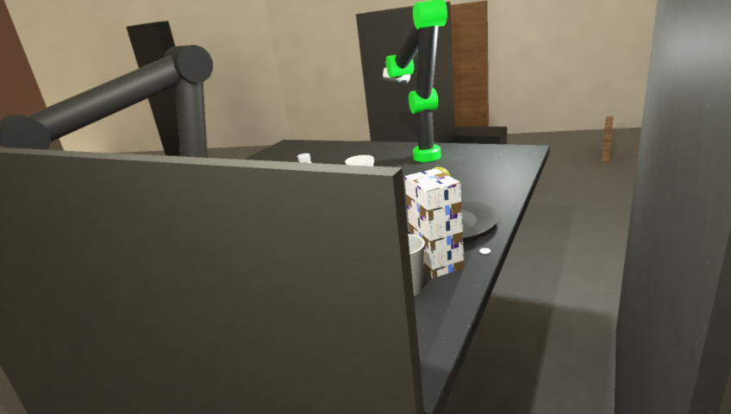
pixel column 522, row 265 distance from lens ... 2.053 metres
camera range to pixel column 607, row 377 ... 1.423 metres
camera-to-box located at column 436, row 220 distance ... 0.799 metres
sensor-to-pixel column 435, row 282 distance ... 0.828 metres
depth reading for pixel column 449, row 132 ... 2.804 metres
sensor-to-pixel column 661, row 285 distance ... 0.630 metres
